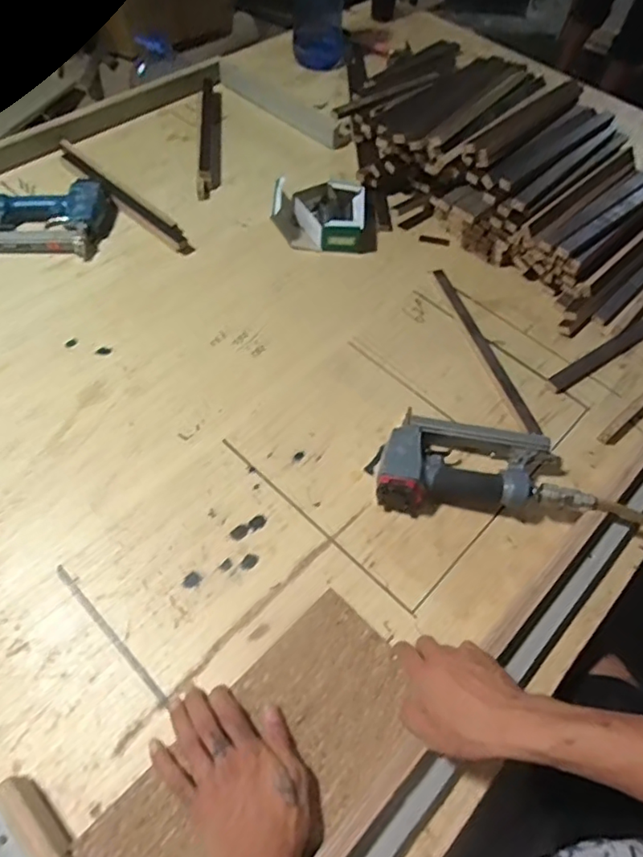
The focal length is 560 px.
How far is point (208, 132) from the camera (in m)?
1.016
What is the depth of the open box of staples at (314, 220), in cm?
92.2
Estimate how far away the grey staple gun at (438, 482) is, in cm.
67.5
